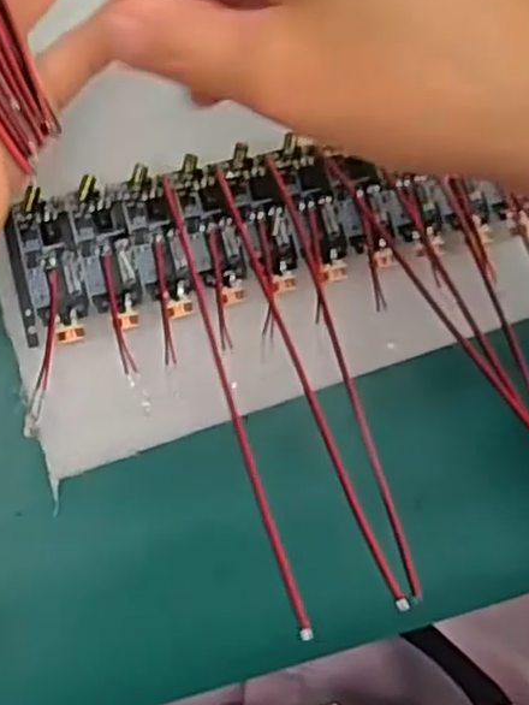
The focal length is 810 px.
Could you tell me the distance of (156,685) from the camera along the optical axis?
254 millimetres

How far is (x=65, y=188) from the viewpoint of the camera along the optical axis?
230mm

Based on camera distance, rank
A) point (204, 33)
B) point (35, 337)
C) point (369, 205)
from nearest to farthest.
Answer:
point (204, 33)
point (35, 337)
point (369, 205)

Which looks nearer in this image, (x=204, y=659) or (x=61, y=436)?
(x=61, y=436)

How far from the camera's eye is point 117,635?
0.251 metres

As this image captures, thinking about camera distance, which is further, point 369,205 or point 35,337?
point 369,205

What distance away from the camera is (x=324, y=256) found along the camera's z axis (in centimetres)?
24.3

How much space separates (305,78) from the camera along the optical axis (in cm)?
14.3

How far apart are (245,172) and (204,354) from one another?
5.6 cm

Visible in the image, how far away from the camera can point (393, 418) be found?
10.20 inches

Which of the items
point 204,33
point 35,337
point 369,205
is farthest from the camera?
point 369,205

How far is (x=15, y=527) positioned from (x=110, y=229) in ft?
0.297

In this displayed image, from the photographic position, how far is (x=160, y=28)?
162 mm

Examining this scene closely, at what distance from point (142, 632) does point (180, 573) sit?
0.85 inches

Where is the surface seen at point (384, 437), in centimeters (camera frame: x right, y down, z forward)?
(3.7, 2.6, 26.0)

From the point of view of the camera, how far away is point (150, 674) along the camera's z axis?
25.4 cm

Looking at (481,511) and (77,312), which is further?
(481,511)

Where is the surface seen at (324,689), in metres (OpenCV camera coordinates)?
(0.024, 0.139, 0.357)

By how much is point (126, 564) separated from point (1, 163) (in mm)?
124

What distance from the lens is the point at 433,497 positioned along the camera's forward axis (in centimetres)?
26.2

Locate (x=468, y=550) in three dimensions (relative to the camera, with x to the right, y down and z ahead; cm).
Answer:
(6.2, 5.9, 26.0)

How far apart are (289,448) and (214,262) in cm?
6.1
